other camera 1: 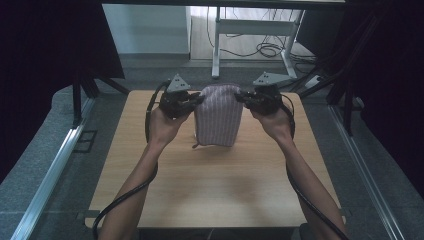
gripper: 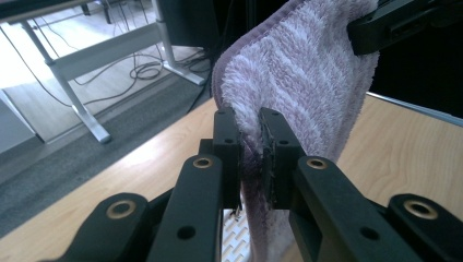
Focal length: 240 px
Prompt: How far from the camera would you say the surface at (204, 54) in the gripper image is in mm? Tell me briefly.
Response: I'd estimate 2116 mm.

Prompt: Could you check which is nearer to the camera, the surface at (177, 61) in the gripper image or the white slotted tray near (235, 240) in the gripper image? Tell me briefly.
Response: The white slotted tray near (235, 240) in the gripper image is closest.

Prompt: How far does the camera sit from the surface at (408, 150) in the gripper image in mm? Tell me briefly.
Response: Looks like 409 mm.

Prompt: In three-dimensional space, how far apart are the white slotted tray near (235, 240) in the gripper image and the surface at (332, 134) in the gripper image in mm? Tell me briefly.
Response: It's about 227 mm.

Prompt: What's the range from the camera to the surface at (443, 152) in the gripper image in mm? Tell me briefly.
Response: Its depth is about 402 mm.

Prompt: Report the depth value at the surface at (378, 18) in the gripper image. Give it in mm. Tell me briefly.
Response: Depth: 131 mm.

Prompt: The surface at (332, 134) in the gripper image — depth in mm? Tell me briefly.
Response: The camera is 154 mm from the surface at (332, 134) in the gripper image.

